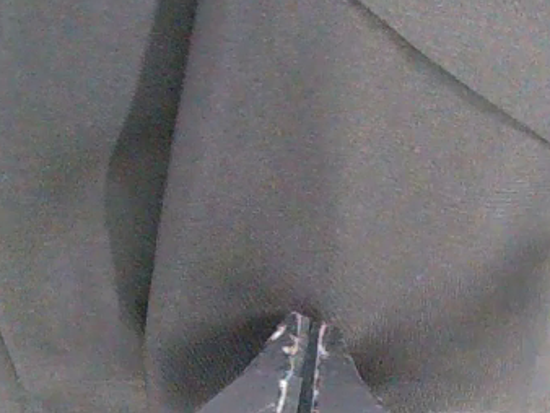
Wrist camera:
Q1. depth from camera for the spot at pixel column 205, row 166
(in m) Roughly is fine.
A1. 0.14 meters

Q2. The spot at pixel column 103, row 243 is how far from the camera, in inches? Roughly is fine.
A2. 6 inches

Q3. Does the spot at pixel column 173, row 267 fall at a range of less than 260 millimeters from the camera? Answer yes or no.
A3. Yes

